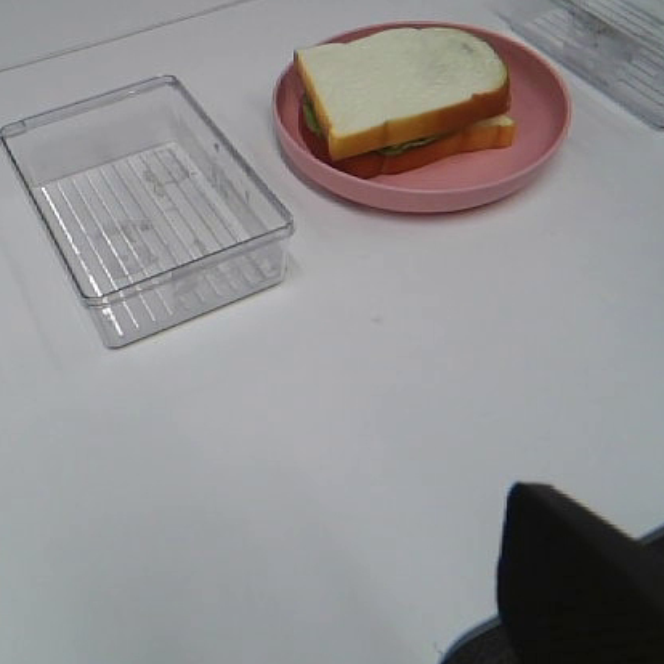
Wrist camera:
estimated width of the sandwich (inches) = 6
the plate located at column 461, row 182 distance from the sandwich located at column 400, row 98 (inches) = 3
